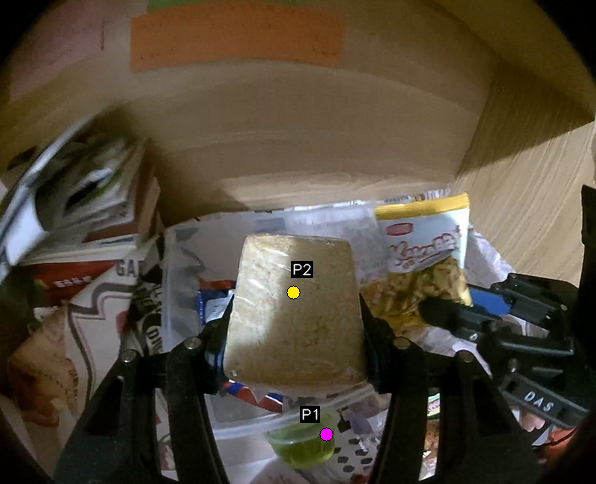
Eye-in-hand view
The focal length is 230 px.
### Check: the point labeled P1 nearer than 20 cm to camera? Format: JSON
{"answer": true}

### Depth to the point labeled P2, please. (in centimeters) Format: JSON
{"answer_cm": 9.2}

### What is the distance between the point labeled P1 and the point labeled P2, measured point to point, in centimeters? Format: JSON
{"answer_cm": 10.9}

